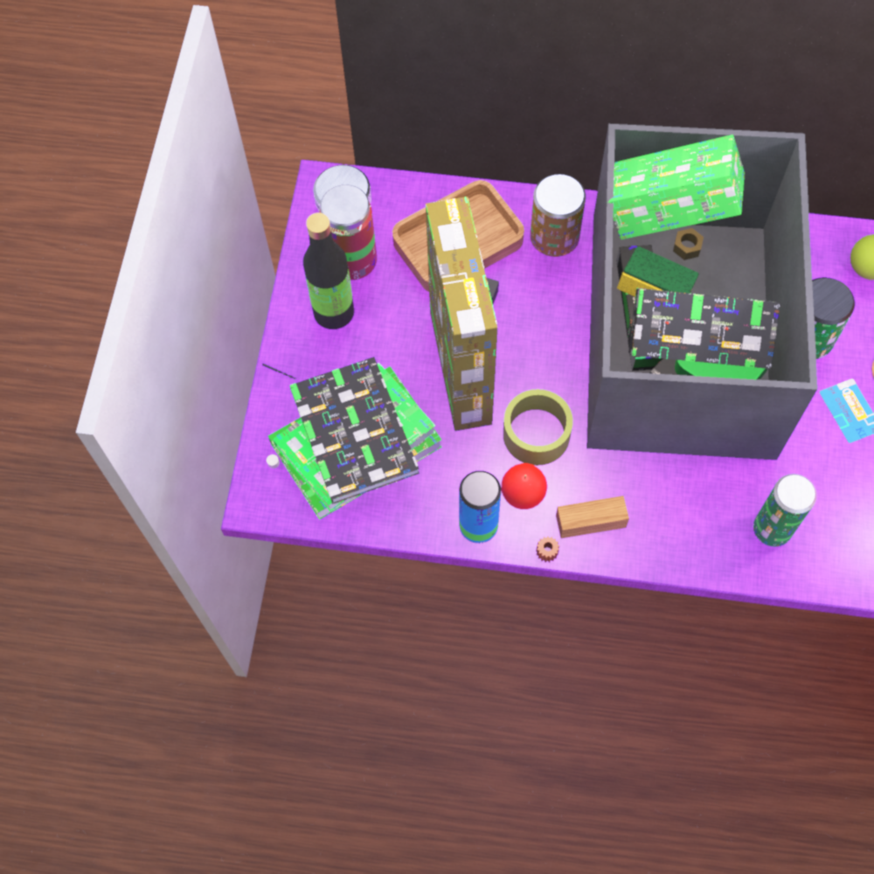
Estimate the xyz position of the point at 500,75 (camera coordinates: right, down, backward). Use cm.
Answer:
(11.1, -63.5, -227.2)

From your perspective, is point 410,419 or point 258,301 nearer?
point 410,419

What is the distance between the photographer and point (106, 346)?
151.2 centimetres

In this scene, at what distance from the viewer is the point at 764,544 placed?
1.721m

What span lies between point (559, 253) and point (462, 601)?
0.917 m

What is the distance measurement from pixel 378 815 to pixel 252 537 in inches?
34.49

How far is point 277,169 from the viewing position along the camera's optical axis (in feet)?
9.868

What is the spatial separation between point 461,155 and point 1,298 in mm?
1110

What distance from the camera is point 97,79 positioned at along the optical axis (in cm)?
312.2

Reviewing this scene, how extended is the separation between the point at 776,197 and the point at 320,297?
2.173 feet

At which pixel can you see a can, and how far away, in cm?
(784, 509), 160.3 cm

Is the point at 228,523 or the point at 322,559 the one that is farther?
the point at 322,559

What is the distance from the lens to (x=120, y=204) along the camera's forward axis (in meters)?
2.975

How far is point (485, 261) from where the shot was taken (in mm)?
1884

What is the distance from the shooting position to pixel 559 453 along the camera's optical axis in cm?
175.9

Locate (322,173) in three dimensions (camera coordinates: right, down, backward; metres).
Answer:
(-0.172, -0.394, -1.933)

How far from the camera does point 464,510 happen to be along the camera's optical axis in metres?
1.636

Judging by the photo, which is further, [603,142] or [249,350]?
[603,142]
